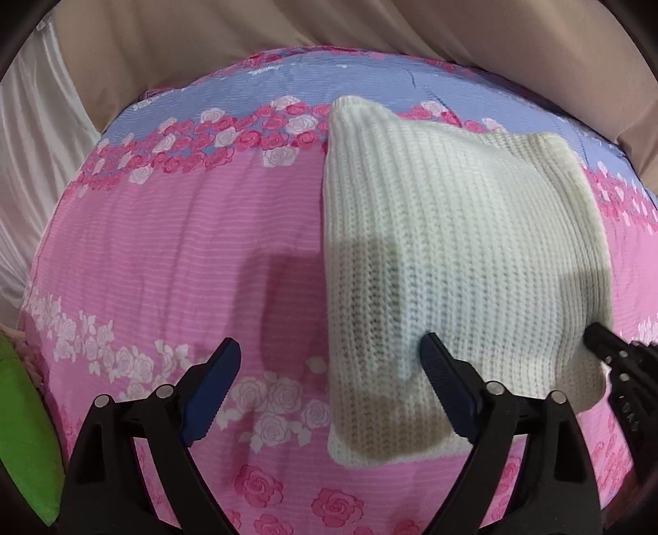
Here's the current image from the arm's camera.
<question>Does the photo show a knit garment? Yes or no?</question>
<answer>Yes</answer>
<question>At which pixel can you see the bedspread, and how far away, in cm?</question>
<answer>(185,247), 18.3 cm</answer>
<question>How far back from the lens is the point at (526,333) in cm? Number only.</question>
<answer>11.3</answer>
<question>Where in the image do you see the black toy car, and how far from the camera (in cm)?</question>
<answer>Black toy car not visible</answer>
